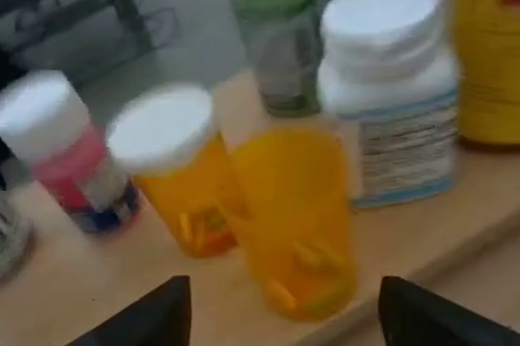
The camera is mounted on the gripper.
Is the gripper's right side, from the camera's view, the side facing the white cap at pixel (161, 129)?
no
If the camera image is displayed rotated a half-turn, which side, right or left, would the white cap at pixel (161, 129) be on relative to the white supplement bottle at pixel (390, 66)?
right
